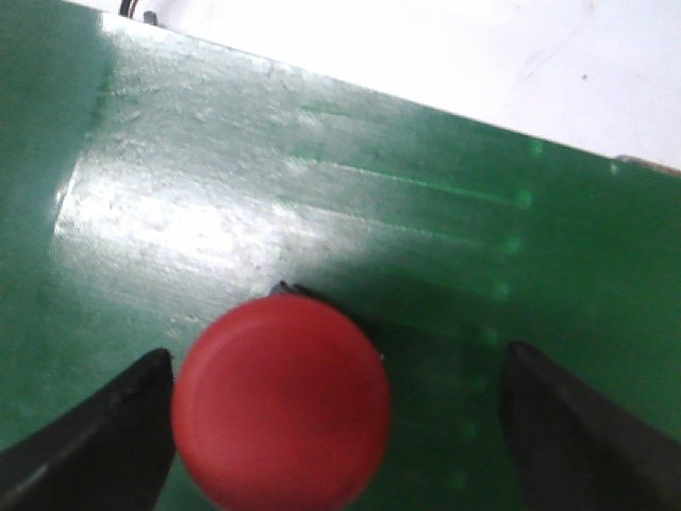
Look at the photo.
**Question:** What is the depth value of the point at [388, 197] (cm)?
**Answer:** 17.0 cm

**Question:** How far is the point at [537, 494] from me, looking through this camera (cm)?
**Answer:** 10.1 cm

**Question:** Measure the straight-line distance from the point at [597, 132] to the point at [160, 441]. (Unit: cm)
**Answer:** 23.0 cm

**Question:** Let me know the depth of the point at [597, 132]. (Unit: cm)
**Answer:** 24.6 cm

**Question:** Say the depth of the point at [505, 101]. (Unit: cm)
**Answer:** 24.7 cm

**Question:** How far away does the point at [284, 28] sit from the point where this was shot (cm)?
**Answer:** 24.9 cm

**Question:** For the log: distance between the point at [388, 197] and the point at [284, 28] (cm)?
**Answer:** 12.4 cm

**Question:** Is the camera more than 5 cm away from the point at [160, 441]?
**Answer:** yep

